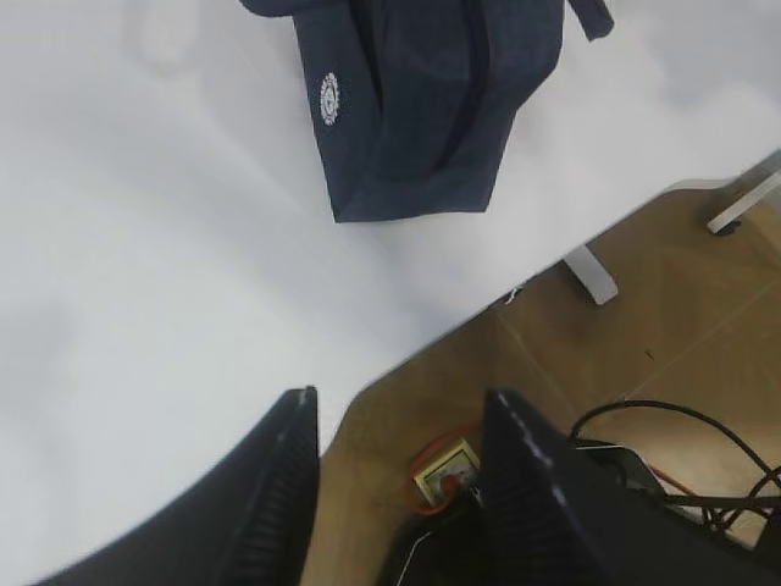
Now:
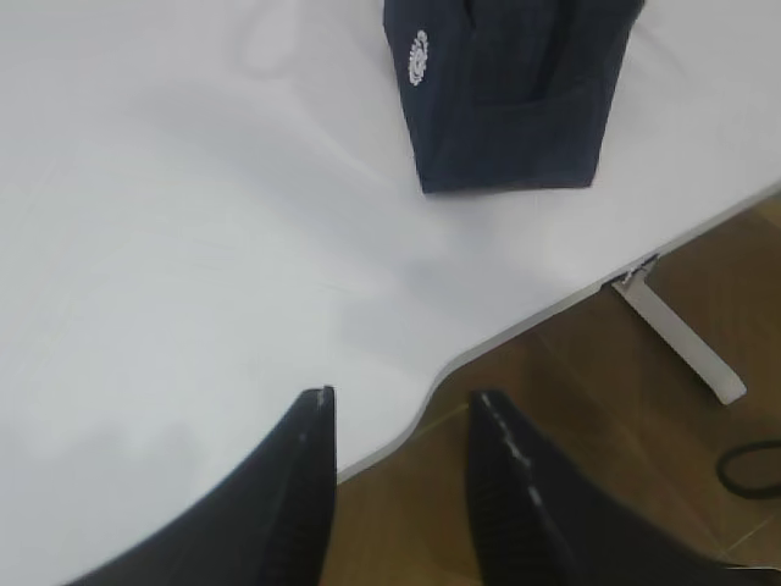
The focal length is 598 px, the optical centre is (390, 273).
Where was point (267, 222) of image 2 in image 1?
[188, 252]
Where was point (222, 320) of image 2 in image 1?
[156, 359]
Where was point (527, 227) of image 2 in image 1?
[431, 252]
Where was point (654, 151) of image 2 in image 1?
[543, 168]
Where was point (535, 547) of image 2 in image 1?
on the gripper
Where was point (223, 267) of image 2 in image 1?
[150, 304]
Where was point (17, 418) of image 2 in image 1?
out of view
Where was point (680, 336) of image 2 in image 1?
hidden
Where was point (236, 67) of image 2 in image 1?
[133, 61]
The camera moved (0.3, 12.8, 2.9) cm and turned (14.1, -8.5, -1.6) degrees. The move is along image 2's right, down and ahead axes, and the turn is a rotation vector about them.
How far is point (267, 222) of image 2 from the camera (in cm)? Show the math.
Same point in image 1: (188, 252)
Lens distortion: small
Corrected for the turn = (188, 252) rotated by (-14.1, 8.5, 1.6) degrees = (279, 395)
Disparity in y = 395 - 222 = 173 px
Pixels from centre = 395 - 273 = 122 px
Depth = (focal length * move down - pixels from centre * move ahead) / disparity = (598 * 12.8 - 122 * 2.9) / 173 = (7654.4 - 353.8) / 173 = 7300.6 / 173 = 42.2 cm
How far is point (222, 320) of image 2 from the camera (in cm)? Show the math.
Same point in image 1: (156, 359)
Lens distortion: small
Corrected for the turn = (156, 359) rotated by (-14.1, 8.5, 1.6) degrees = (238, 504)
Disparity in y = 504 - 320 = 184 px
Pixels from centre = 504 - 273 = 231 px
Depth = (focal length * move down - pixels from centre * move ahead) / disparity = (598 * 12.8 - 231 * 2.9) / 184 = (7654.4 - 669.9) / 184 = 6984.5 / 184 = 38.0 cm
